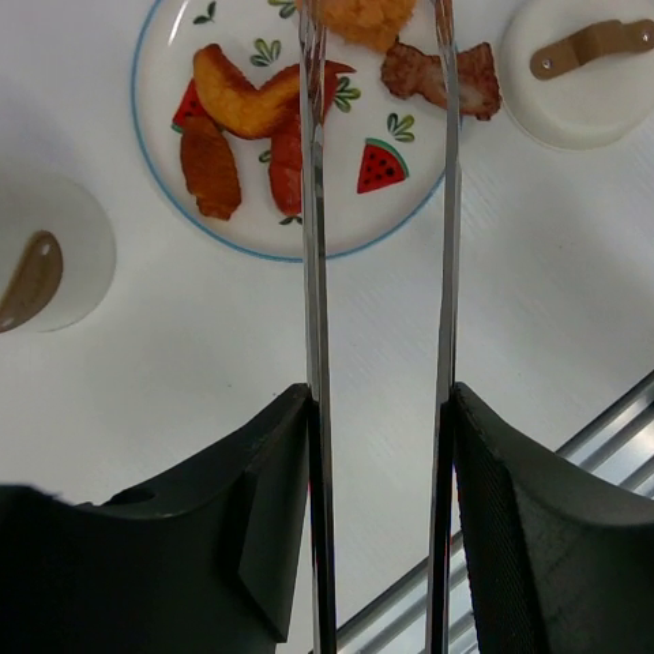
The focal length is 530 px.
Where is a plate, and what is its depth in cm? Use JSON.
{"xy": [369, 123], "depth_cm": 34.3}
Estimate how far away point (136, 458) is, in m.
0.360
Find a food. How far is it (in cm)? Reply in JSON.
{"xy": [206, 153], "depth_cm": 32.6}
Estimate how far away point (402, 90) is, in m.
0.331
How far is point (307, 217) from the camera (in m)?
0.335
